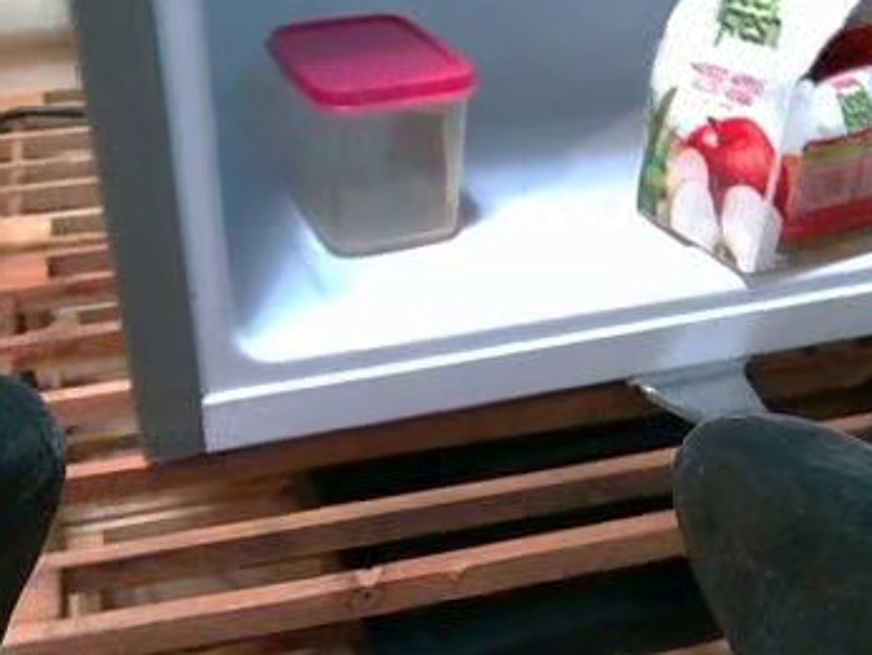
teleop here, will the red-lidded container fit between the pads at 5cm open?
No.
From where this photo was taken, how far away is the red-lidded container? Answer in a sentence.
The red-lidded container lies at roughly 35.8cm from the camera.
